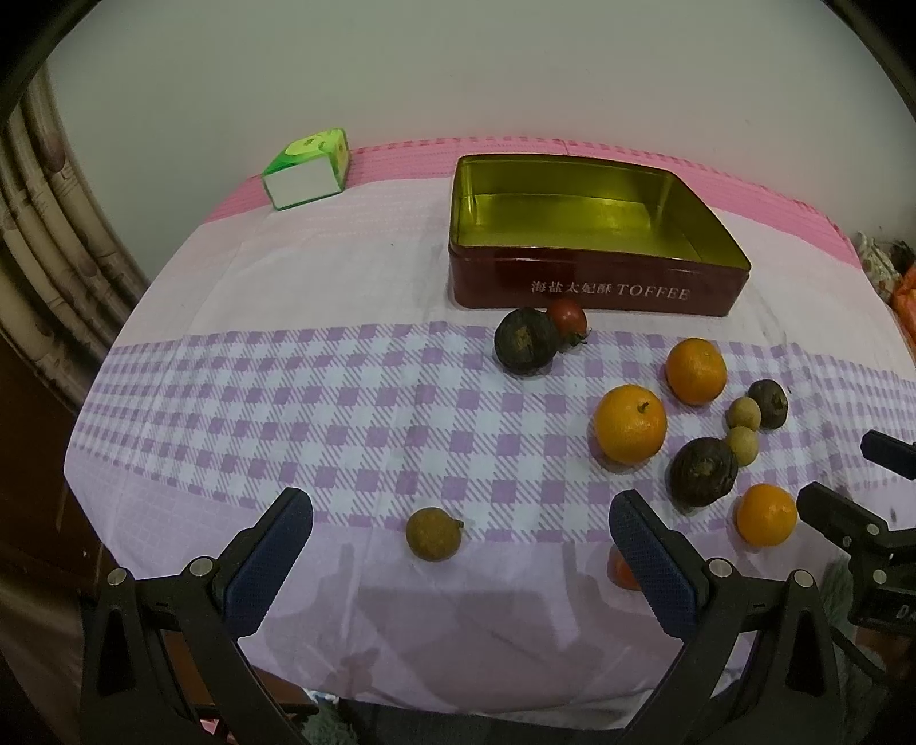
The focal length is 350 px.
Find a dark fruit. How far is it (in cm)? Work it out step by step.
Pixel: (526, 342)
Opposite edges: (500, 361), (550, 320)
Size in pixels = sqrt((550 - 500)^2 + (361 - 320)^2) = 65 px
Real size: about 3.8 cm
Depth = focal length * real size / size in pixels = 350 * 3.8 / 65 = 20.5 cm
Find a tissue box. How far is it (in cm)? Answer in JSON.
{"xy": [310, 172], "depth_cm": 34.6}
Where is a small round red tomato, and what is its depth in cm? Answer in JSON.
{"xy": [564, 311], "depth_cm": 20.7}
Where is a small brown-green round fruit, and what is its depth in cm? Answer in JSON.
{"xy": [434, 534], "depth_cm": 14.8}
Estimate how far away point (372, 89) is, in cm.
38.5
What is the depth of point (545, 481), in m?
0.17
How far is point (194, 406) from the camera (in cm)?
22.0
